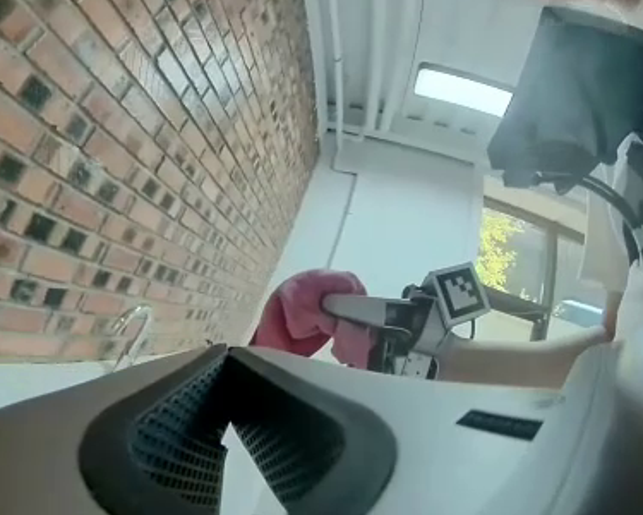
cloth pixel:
292,313
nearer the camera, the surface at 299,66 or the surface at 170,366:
The surface at 170,366.
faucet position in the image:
138,342
